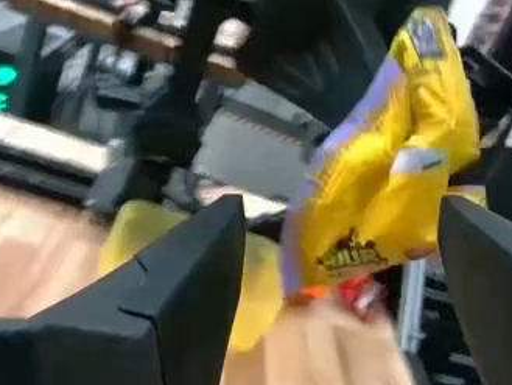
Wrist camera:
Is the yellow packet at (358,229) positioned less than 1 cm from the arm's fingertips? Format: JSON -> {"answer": false}
